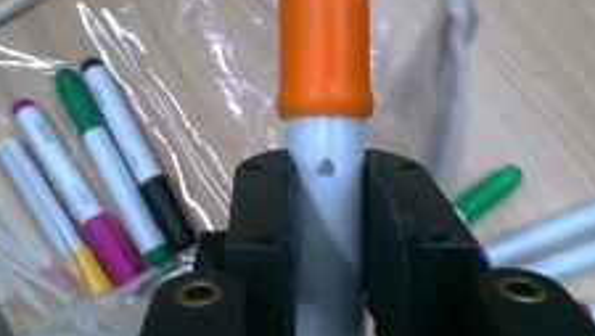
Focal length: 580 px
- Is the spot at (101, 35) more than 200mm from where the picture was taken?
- Yes.
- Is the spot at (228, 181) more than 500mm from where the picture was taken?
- No.
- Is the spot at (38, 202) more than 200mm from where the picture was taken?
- Yes.
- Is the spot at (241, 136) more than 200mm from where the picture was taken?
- Yes.
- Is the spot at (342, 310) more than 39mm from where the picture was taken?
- Yes.
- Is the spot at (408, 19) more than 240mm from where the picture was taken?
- Yes.
